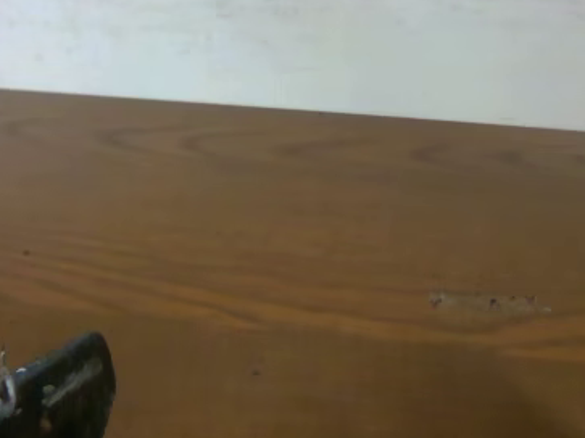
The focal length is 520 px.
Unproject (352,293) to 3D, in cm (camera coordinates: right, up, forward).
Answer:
(4.2, -5.1, 35.9)

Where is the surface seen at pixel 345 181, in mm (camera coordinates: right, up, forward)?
(50, 35, 479)

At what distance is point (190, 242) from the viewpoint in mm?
414

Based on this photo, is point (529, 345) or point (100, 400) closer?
point (100, 400)

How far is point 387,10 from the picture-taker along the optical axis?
1.691 feet

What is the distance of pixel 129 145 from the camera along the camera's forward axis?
0.552m

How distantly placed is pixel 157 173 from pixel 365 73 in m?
0.238

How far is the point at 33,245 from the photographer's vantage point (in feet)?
1.377

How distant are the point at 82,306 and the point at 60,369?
0.294 metres

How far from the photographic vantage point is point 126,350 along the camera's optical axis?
1.081ft

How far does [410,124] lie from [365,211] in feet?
0.572

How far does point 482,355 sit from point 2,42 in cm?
63.7

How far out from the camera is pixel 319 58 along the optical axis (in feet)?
1.839

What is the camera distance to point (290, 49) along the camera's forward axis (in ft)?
1.846

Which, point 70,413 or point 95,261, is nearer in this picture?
point 70,413

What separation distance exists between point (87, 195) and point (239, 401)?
0.262 metres

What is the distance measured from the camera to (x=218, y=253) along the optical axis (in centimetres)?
40.2

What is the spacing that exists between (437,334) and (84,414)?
10.56 inches

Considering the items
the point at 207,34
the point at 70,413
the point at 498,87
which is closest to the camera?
the point at 70,413

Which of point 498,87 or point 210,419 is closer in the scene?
point 210,419

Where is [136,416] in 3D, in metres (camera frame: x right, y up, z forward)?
(-0.080, -0.103, 0.291)

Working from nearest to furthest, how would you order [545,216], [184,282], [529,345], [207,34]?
[529,345] → [184,282] → [545,216] → [207,34]

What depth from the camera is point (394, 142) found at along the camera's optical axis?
0.536 m
